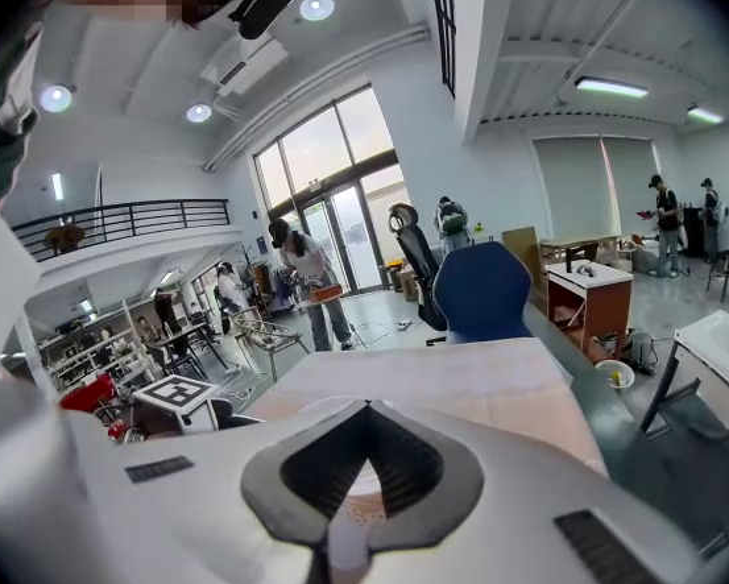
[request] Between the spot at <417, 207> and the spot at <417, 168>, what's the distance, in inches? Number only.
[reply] 27.4
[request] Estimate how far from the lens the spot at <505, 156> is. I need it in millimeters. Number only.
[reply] 2443
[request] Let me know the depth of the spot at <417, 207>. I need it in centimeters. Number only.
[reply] 324.5
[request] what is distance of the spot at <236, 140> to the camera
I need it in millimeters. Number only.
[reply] 3602
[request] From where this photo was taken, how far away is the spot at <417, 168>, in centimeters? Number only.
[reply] 305.3
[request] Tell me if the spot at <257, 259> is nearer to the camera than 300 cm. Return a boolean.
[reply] false
